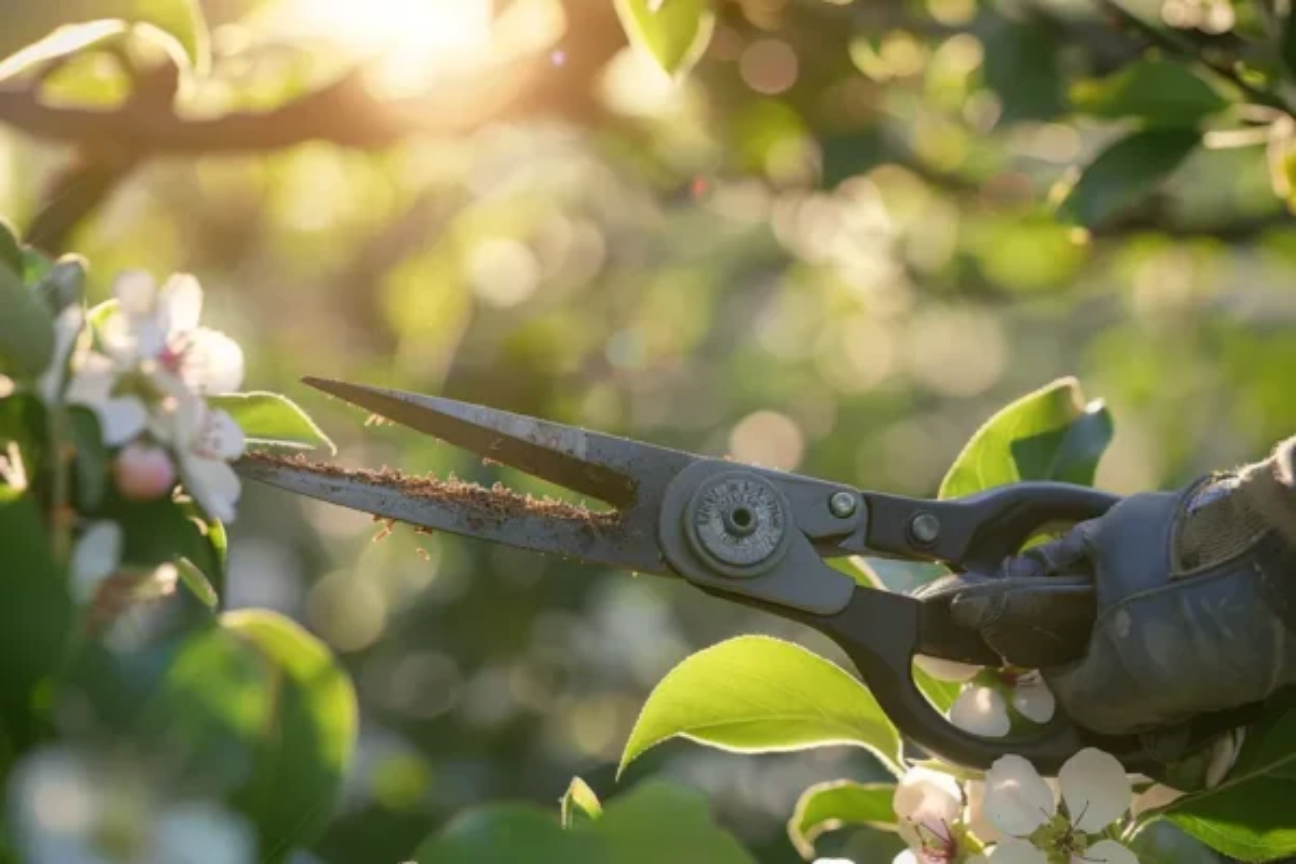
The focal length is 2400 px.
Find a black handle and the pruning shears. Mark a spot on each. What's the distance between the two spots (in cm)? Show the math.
Black handle: pixel (919, 718), depth ≈ 57.4 cm
Pruning shears: pixel (737, 543), depth ≈ 59.0 cm
Difference in the image plane ≈ 5.9 cm
Depth difference = 59.0 − 57.4 = 1.6 cm
Straight-line distance = √(difference in the image plane² + depth difference²) = √(5.9² + 1.6²) = 6.1 cm
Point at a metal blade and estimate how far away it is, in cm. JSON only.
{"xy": [474, 513], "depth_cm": 57.2}
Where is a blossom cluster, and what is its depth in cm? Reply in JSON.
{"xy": [147, 409], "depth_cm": 48.9}
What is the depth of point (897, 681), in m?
0.58
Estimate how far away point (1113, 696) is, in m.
0.56
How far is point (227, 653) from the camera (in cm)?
42.9
